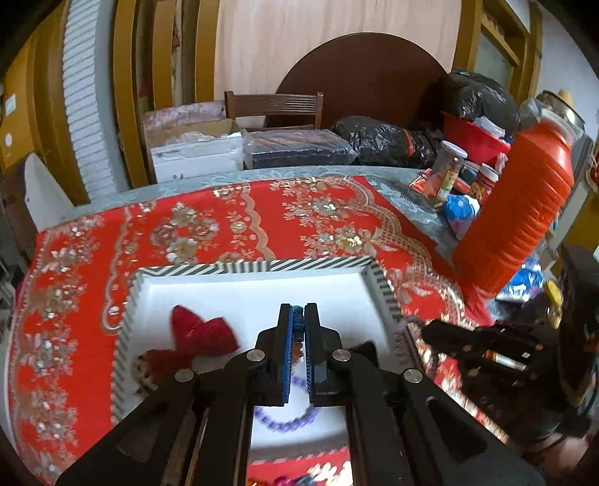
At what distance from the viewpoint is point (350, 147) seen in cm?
65.7

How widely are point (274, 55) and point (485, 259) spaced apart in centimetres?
108.3

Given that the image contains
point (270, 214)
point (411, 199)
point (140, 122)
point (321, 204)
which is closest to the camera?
point (270, 214)

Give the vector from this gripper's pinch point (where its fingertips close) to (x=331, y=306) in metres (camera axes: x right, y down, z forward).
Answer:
(0.041, 0.038, 0.164)

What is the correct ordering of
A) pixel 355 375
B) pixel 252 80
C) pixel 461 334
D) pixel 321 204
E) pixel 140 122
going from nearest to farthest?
pixel 355 375 < pixel 461 334 < pixel 321 204 < pixel 140 122 < pixel 252 80

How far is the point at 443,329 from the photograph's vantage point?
155 mm

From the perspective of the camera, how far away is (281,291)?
30.0cm

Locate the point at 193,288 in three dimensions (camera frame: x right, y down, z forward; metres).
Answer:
(-0.141, 0.049, 0.281)

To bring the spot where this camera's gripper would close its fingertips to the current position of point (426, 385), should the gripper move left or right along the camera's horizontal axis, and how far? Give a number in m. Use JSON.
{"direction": "right", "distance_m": 0.042}

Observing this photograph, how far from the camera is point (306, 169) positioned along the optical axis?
57.8 cm

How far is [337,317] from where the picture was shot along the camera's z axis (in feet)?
0.93

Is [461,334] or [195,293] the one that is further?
[195,293]

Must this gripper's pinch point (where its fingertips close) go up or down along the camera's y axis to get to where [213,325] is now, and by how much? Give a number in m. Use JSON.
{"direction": "down", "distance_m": 0.050}

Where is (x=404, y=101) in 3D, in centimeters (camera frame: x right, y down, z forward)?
(57.5, -82.8, 97.8)

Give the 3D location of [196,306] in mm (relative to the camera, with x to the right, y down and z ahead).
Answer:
(-132, 71, 266)

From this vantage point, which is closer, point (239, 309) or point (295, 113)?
point (239, 309)

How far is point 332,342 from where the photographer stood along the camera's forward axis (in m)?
0.09

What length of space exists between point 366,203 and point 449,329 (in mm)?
380

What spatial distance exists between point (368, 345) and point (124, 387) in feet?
0.91

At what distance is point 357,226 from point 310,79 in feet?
2.81

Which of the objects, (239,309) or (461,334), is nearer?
(461,334)

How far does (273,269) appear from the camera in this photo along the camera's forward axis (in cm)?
29.9

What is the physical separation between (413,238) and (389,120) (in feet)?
3.21

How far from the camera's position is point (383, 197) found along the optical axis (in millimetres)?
508

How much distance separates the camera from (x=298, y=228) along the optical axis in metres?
0.40

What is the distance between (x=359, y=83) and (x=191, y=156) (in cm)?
89.4

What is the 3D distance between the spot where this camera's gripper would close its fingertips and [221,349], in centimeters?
14.4
